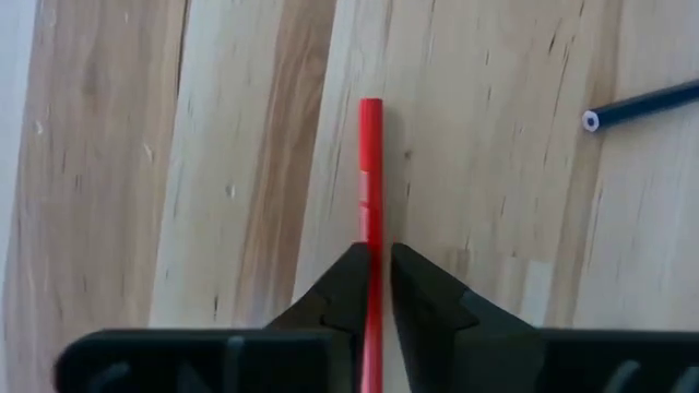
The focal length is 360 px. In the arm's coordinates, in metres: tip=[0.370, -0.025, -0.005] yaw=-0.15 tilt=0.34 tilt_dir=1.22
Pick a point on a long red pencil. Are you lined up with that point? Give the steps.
Long red pencil: at (372, 186)
Spot straight below the gripper: (382, 258)
Offset right in the picture: about -0.004 m
Offset up in the picture: about 0.024 m
Picture right, in the arm's axes = (cos(yaw), sin(yaw)) = (cos(-0.15), sin(-0.15)) = (0.989, -0.149)
Picture up, in the arm's axes = (-sin(yaw), cos(yaw)) = (0.149, 0.989)
Move = offset right * picture right + offset up * picture up = -0.004 * (0.989, -0.149) + 0.024 * (0.149, 0.989) = (0.000, 0.024) m
Target = tip + move = (0.370, -0.025) + (0.000, 0.024) = (0.370, -0.001) m
Length of the move = sqrt(0.000^2 + 0.024^2) = 0.024 m
Lined up (within 0.02 m)? 0.024 >= 0.02, so no
